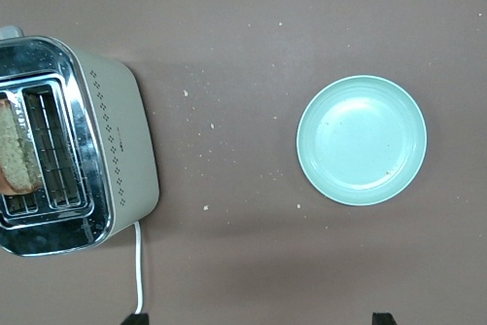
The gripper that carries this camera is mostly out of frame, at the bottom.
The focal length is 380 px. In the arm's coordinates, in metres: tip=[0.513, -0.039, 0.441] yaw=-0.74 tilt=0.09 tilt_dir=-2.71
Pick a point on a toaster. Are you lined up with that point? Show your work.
Toaster: at (70, 145)
Where the gripper would land: (289, 170)
Error right in the picture: about -0.239 m
Error up in the picture: about 0.061 m
Picture right, in the arm's axes = (cos(yaw), sin(yaw)) = (cos(-0.74), sin(-0.74)) = (0.738, -0.674)
Picture up, in the arm's axes = (-sin(yaw), cos(yaw)) = (0.674, 0.738)
Move = error right * picture right + error up * picture up = -0.239 * (0.738, -0.674) + 0.061 * (0.674, 0.738) = (-0.135, 0.206) m
Goal = tip + move = (0.513, -0.039) + (-0.135, 0.206) = (0.378, 0.167) m
Distance to move = sqrt((-0.135)^2 + 0.206^2) = 0.246 m
Lined up (within 0.02 m)? 0.246 >= 0.02, so no
